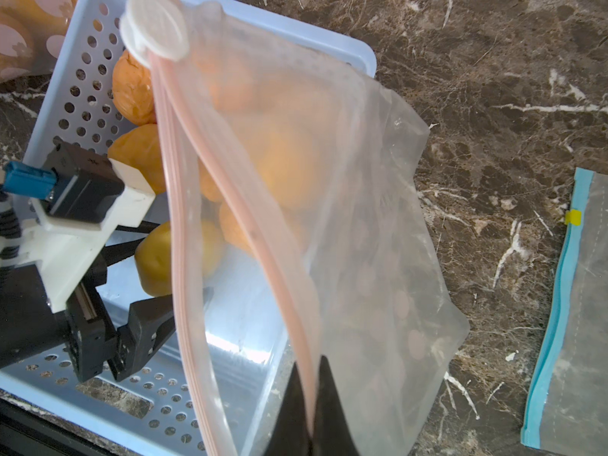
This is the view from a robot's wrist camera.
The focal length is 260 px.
Q1. How long would a straight line from the spot at (276,440) to the spot at (542,155) be, in centimeters?
A1. about 34.6 centimetres

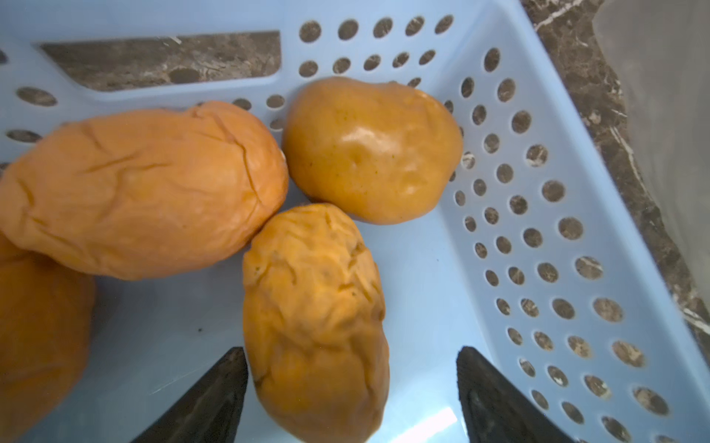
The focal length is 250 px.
Q2. How long would a straight line from the small wrinkled potato near (314,307) to the blue basket near (538,229) be, in centimeters?
A2. about 9.4 centimetres

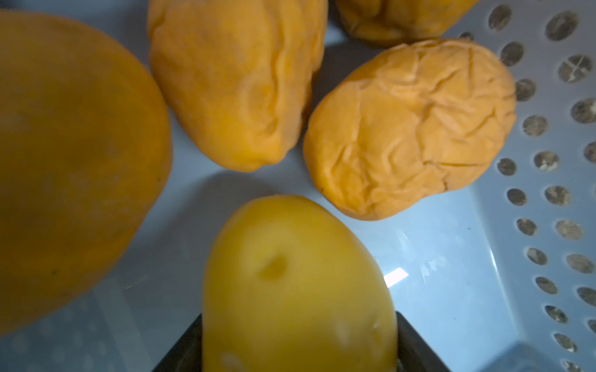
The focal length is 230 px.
Q3. How long would a straight line from the spot at (396,179) to the smooth yellow potato near (292,274) be, in centimeters?
A3. about 4.2 centimetres

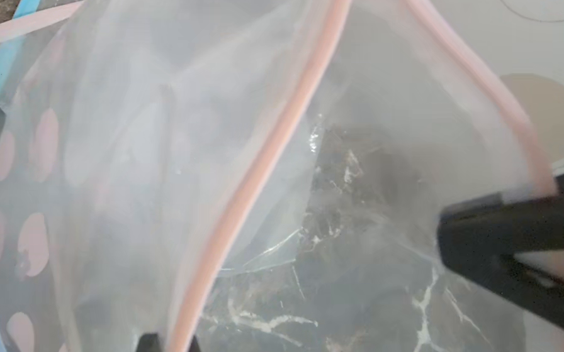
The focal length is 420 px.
Q4. How long would a straight line from the spot at (320,268) to the spot at (490,14) be, in centimeters?
A4. about 34.2 centimetres

